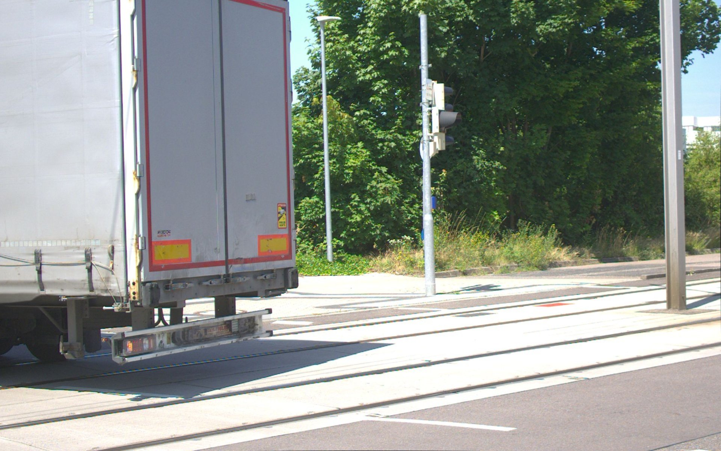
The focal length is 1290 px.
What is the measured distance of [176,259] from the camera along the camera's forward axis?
34.4 ft

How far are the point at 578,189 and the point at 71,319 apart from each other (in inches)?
829

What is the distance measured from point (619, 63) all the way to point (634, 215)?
14.5 ft

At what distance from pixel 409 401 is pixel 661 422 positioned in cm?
231

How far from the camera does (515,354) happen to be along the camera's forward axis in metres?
13.5

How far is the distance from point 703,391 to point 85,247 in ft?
17.5

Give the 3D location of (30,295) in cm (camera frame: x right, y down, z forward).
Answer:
(-287, 65, 1127)

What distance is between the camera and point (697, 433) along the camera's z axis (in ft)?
28.2

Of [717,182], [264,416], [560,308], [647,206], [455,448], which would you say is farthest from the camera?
[717,182]

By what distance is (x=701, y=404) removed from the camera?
9.88 metres

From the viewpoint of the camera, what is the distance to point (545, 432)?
29.0 feet

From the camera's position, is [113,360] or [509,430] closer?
[509,430]

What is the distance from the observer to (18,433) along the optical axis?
960cm

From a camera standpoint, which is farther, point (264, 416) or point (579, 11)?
point (579, 11)

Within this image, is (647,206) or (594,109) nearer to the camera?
(594,109)

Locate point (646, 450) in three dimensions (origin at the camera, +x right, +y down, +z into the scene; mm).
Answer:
(1815, 1435, 8095)

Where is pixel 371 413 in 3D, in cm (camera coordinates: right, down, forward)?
(11, 151, 1017)

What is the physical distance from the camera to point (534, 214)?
32.3m

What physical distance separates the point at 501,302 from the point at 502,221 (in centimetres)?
1062

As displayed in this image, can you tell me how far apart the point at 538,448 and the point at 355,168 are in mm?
20037

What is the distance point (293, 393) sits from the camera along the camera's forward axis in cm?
1129

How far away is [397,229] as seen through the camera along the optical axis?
28.4 m

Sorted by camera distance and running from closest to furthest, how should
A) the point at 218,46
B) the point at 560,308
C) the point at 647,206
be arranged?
the point at 218,46 < the point at 560,308 < the point at 647,206
